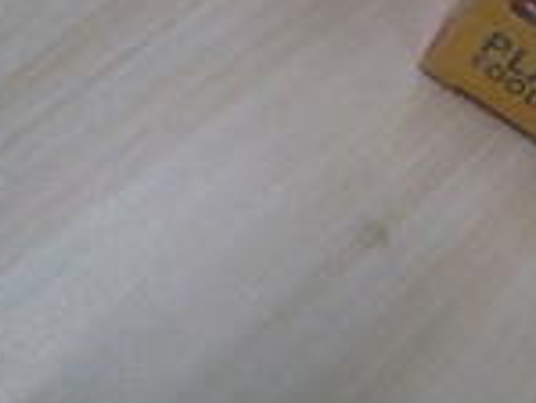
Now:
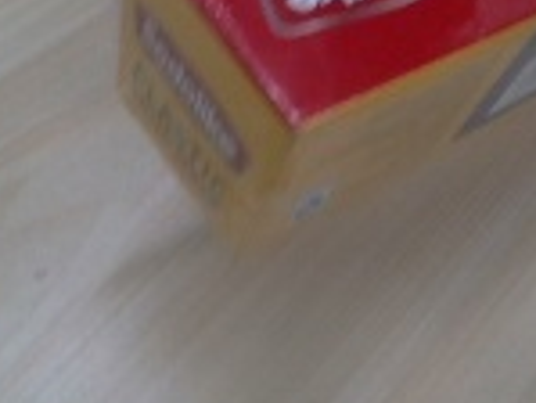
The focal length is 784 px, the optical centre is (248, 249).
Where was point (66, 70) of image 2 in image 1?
out of view
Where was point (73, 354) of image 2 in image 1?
[41, 116]
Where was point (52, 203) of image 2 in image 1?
out of view
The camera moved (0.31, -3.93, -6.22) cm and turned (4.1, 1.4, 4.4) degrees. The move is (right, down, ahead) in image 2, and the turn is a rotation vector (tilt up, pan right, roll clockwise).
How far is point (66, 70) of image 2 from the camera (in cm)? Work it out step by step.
Match in image 1: out of view, so can't triangulate
Depth: about 25.0 cm
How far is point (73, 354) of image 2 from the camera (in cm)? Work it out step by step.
Match in image 1: (41, 116)
Lens distortion: small
Without the rotation = (41, 116) rotated by (-4.1, -1.4, -4.4) degrees = (15, 189)
Disparity in y = 189 - 354 = -165 px
Pixels from centre = 189 - 249 = -60 px
Depth = (focal length * move down - pixels from centre * move ahead) / disparity = (784 * (-3.93) - (-60) * (-6.22)) / (-165) = (-3081.12 - 373.2) / (-165) = -3454.32 / (-165) = 20.9 cm
